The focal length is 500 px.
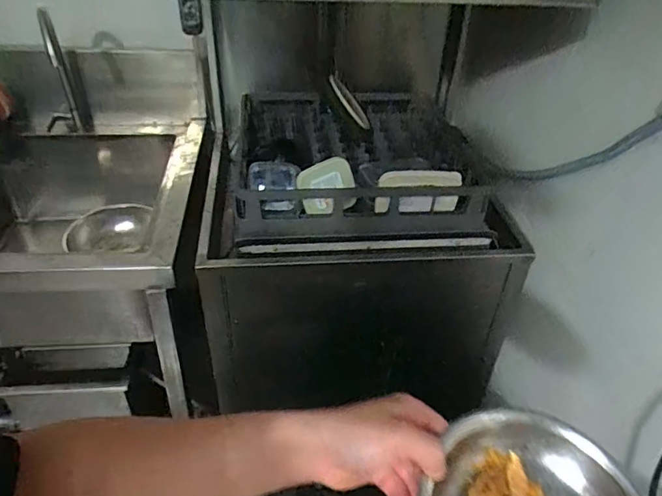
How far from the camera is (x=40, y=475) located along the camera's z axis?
355 millimetres

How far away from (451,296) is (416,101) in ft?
1.984

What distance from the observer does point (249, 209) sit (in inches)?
36.25

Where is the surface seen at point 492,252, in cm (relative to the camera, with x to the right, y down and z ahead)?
(31.2, 0.8, 97.5)

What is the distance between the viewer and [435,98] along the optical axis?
1421mm

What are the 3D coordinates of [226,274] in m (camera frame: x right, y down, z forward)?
(-0.190, 0.048, 0.913)

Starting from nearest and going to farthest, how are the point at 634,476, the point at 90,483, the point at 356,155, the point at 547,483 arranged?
the point at 90,483
the point at 547,483
the point at 634,476
the point at 356,155

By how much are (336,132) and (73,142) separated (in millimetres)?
672

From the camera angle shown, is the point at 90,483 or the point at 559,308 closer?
the point at 90,483

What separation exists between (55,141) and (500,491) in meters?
1.325

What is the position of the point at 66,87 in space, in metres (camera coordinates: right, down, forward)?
(-0.608, -0.369, 1.155)

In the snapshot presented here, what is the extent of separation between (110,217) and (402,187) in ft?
2.721

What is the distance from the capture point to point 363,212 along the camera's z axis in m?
0.957

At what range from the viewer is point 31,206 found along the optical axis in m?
1.456

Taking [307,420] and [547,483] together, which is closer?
[307,420]

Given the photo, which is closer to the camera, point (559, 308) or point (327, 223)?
point (327, 223)

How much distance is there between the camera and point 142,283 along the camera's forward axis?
0.889 m

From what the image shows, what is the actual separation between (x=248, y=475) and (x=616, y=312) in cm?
84.7

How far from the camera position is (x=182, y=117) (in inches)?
50.76

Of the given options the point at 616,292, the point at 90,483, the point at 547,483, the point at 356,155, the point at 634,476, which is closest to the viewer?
the point at 90,483

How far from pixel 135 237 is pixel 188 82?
42.9cm

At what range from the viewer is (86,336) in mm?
1056

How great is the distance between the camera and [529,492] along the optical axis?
39.0 cm
